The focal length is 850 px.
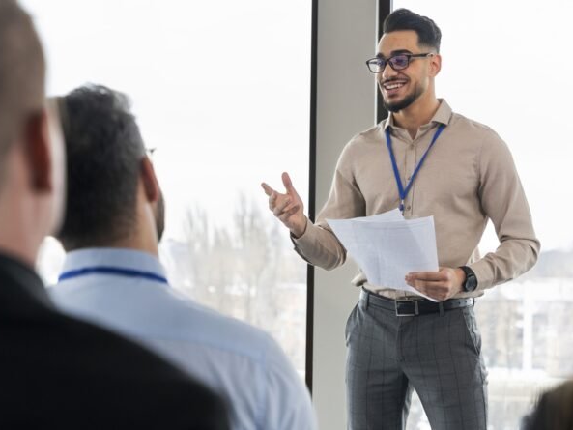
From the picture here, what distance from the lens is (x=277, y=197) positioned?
114 inches

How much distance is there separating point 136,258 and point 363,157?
197 centimetres

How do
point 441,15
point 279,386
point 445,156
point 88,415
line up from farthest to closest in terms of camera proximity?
1. point 441,15
2. point 445,156
3. point 279,386
4. point 88,415

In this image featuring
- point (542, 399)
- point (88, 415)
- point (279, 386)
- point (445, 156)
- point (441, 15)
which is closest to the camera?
point (88, 415)

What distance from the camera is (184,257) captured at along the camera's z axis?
4.03 m

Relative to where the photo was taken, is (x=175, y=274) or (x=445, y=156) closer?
(x=445, y=156)

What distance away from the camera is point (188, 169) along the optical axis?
4010mm

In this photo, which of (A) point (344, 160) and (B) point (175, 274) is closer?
(A) point (344, 160)

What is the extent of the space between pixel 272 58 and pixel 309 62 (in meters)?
0.17

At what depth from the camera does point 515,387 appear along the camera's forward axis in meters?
3.69

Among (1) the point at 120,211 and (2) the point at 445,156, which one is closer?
(1) the point at 120,211

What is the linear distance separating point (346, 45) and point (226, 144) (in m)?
0.72

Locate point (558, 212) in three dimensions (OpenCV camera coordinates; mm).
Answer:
(1160, -12, 3611)

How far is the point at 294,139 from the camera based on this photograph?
3930mm

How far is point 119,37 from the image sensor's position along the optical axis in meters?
4.04

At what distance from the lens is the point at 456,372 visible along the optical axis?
9.28 feet

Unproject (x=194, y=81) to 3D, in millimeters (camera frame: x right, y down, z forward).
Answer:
(-432, -628, 4004)

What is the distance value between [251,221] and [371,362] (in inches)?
47.1

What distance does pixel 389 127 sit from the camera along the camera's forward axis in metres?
3.18

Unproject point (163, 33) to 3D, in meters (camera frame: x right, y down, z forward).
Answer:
(-0.58, -0.86, 4.02)

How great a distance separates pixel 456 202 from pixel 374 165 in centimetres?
35

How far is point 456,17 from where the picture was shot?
3.73m

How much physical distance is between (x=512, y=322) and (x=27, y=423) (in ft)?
11.0
